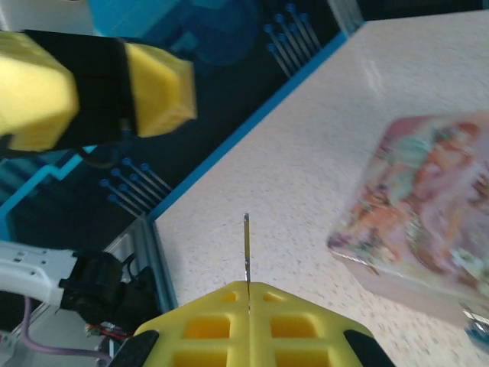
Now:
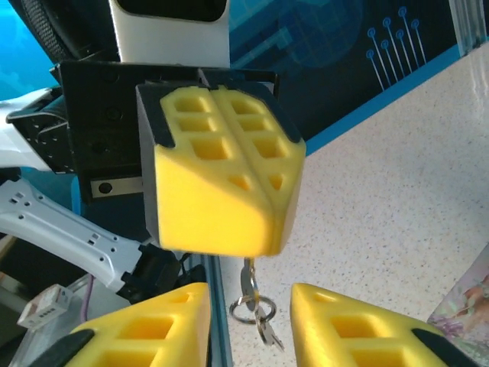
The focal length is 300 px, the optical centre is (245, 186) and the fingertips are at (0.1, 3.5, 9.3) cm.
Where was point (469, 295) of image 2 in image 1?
[354, 212]
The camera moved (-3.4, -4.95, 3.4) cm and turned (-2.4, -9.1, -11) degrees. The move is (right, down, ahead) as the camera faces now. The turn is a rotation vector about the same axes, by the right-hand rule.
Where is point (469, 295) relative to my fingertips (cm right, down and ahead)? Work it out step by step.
Match in image 1: (354, 212)
Lens distortion: small
With the camera's turn undone = (354, 212) rotated by (2.4, 9.1, 11) degrees = (404, 227)
Disparity in y = 227 − 295 = -68 px
Pixels from centre = 227 − 186 = 41 px
Depth = (focal length × move down − pixels from centre × move ahead) / disparity = (300 × (-4.95) − 41 × 3.4) / (-68) = (-1485 − 139.4) / (-68) = -1624.4 / (-68) = 23.9 cm
Right of the camera ≈ 18.1 cm
Down from the camera ≈ 8.8 cm
From the fingertips = (right, down, depth) − fingertips = (18.1, 8.8, 23.9) − (0.1, 3.5, 9.3) = (18.0, 5.3, 14.6) cm
Between the fingers? no
